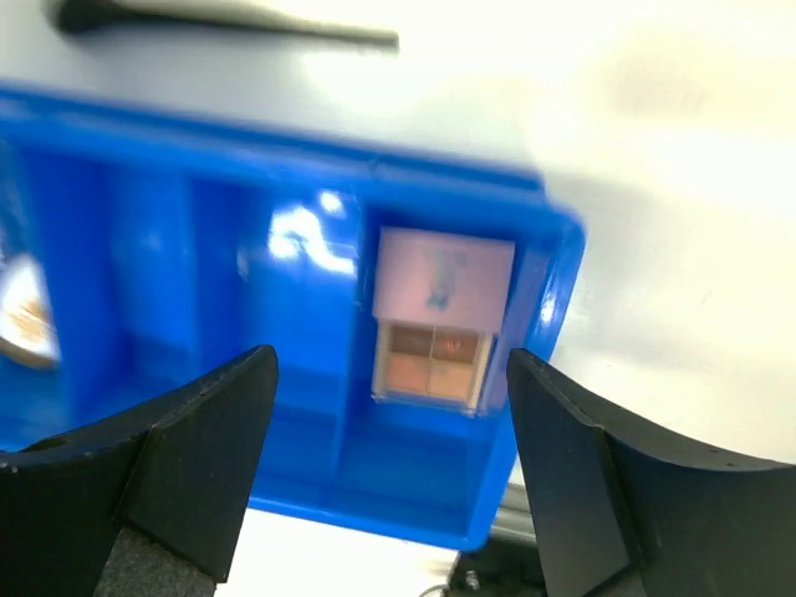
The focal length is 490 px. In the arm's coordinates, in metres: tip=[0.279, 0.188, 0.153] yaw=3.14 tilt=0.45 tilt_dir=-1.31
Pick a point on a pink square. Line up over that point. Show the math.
Pink square: at (438, 279)
Spot straight below the gripper: (429, 233)
Offset right in the picture: about 0.005 m
Offset up in the picture: about -0.025 m
Picture right, in the arm's axes = (cos(yaw), sin(yaw)) = (cos(3.14), sin(3.14)) = (-1.000, 0.002)
Picture up, in the arm's axes = (-sin(yaw), cos(yaw)) = (-0.002, -1.000)
Move = offset right * picture right + offset up * picture up = 0.005 * (-1.000, 0.002) + (-0.025) * (-0.002, -1.000) = (-0.005, 0.025) m
Target = tip + move = (0.279, 0.188) + (-0.005, 0.025) = (0.274, 0.213) m
Distance to move = sqrt((-0.005)^2 + 0.025^2) = 0.025 m
Already lined up (within 0.02 m)? 0.025 >= 0.02, so no
